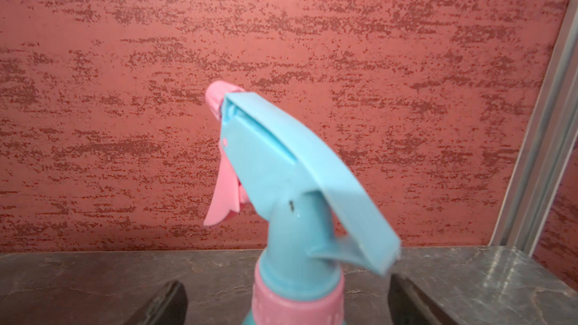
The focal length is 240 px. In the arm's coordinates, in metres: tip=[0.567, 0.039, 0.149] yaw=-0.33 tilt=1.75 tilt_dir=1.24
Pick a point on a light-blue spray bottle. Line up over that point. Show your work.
Light-blue spray bottle: pixel (280, 176)
Going straight down, the gripper lands at: (286, 293)
Gap right in the picture: about -0.002 m
Gap up in the picture: about -0.010 m (measured parallel to the ground, though from here the point appears above the landing spot)
Picture right, in the arm's axes = (cos(yaw), sin(yaw)) = (cos(-0.33), sin(-0.33)) = (0.946, -0.324)
Picture up, in the arm's axes = (-sin(yaw), cos(yaw)) = (0.324, 0.946)
Move = gap right * picture right + gap up * picture up = -0.002 * (0.946, -0.324) + (-0.010) * (0.324, 0.946) = (-0.005, -0.009) m
New position = tip + move = (0.567, 0.039) + (-0.005, -0.009) = (0.562, 0.030) m
Length of the move = sqrt((-0.005)^2 + (-0.009)^2) = 0.010 m
Lined up to begin with (within 0.02 m)? 0.010 < 0.02, so yes
